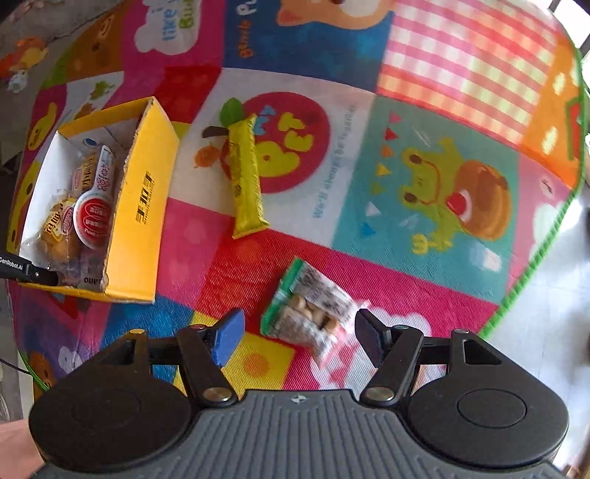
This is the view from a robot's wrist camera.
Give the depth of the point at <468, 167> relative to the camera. I'd say 10.4 inches.
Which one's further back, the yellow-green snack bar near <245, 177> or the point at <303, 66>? The point at <303, 66> is further.
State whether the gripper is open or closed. The gripper is open.
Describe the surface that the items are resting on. The items are on a colourful patchwork-style mat printed with cartoon animals and fruit.
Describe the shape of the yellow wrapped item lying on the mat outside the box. It is long, narrow and roughly rectangular.
